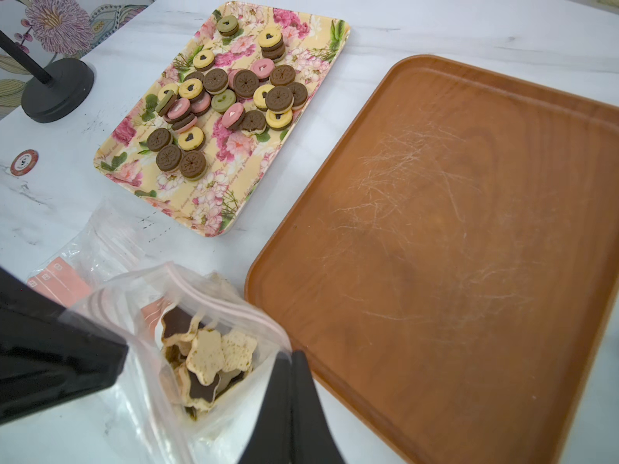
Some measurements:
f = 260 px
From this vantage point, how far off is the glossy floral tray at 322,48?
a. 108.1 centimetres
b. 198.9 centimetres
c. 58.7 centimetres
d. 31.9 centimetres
d
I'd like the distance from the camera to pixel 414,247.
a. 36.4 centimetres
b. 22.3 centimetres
b
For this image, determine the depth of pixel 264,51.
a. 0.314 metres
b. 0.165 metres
a
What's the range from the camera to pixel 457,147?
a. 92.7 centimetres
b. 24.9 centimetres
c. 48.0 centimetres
b
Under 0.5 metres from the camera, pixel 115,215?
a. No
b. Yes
b
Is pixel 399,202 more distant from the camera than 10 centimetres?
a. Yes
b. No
a
